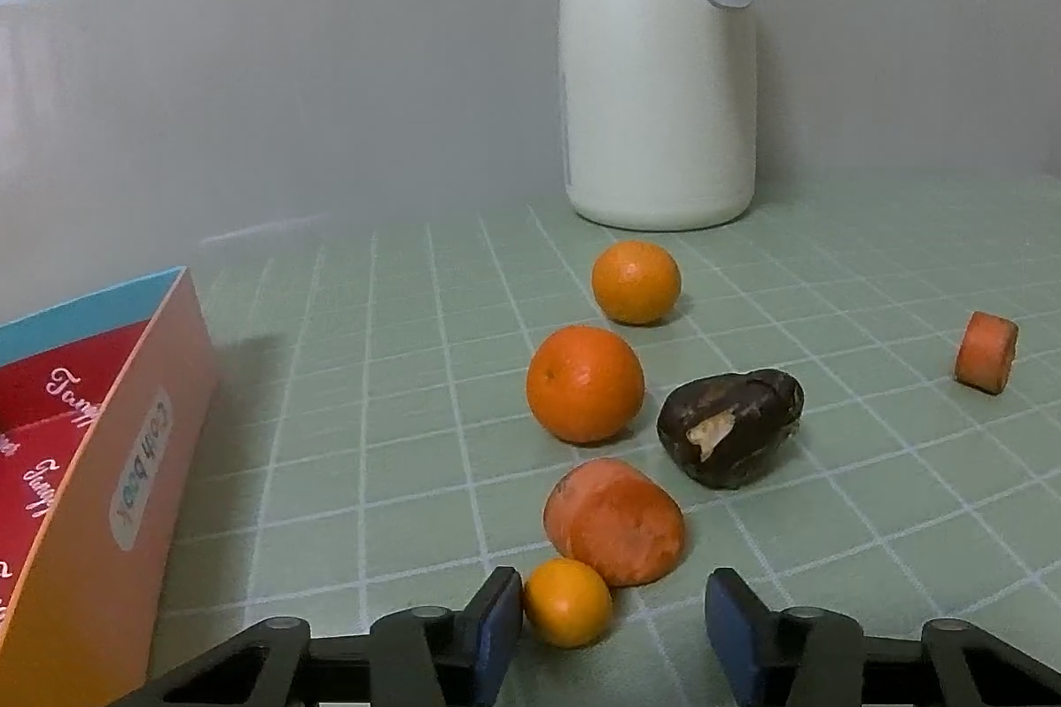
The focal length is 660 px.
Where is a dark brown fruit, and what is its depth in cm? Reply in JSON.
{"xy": [729, 427], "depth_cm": 18.7}
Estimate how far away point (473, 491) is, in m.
0.209
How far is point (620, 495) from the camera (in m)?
0.167
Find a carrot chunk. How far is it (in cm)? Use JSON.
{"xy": [613, 521], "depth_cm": 16.6}
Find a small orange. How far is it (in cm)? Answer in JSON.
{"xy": [567, 602], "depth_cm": 15.0}
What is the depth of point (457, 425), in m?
0.240
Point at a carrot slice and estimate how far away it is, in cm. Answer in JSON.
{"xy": [985, 351], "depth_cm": 22.9}
